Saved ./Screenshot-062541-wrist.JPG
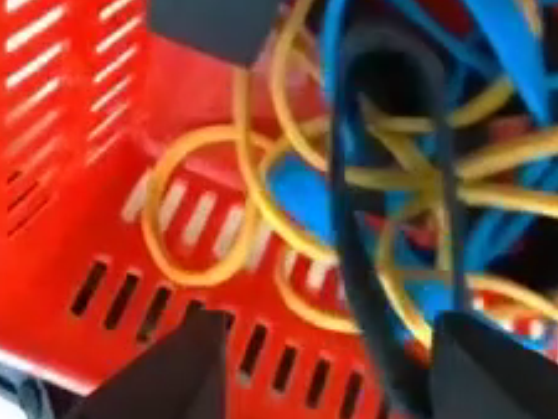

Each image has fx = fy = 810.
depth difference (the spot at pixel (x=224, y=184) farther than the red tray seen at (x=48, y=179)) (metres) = 0.029
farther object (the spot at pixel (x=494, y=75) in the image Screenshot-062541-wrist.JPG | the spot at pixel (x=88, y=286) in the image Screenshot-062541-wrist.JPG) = spot at pixel (x=88, y=286) in the image Screenshot-062541-wrist.JPG
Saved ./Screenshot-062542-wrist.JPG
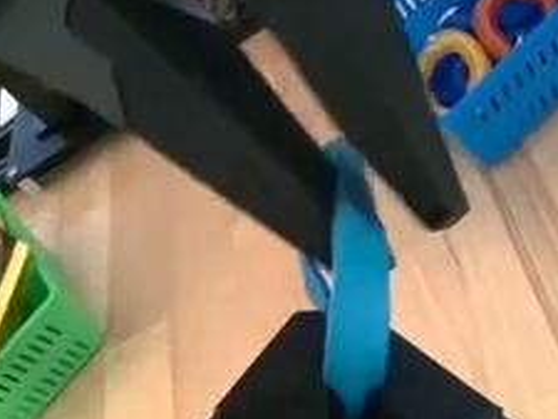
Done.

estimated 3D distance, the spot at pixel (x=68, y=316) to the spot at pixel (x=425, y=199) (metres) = 0.378
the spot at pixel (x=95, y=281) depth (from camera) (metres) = 0.513
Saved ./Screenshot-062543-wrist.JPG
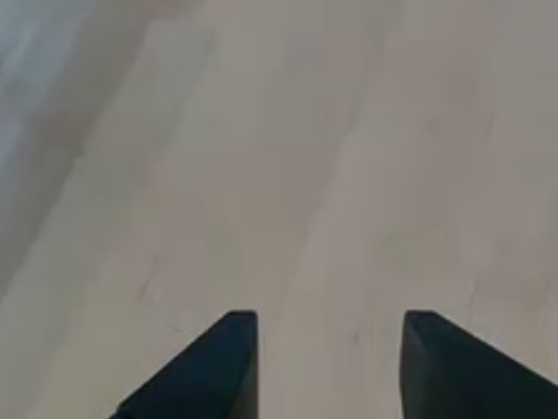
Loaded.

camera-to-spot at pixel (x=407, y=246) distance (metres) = 0.322
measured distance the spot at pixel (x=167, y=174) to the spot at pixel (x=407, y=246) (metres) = 0.126
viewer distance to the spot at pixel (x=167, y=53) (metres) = 0.426
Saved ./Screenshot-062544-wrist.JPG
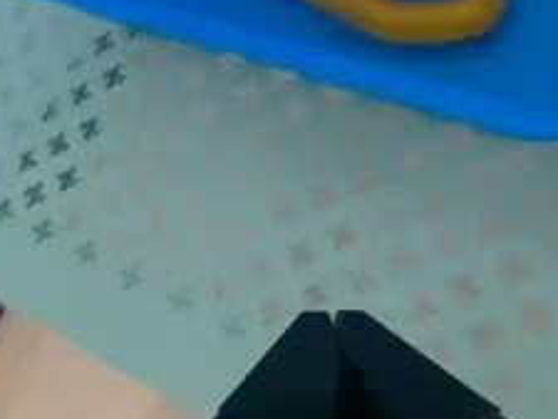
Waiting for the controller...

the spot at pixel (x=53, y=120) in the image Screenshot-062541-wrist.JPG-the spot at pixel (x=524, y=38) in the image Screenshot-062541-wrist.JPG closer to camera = spot at pixel (x=524, y=38) in the image Screenshot-062541-wrist.JPG
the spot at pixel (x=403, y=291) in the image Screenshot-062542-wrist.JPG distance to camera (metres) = 0.373
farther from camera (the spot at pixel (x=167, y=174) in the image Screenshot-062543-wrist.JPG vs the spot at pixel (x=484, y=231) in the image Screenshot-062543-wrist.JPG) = spot at pixel (x=167, y=174) in the image Screenshot-062543-wrist.JPG
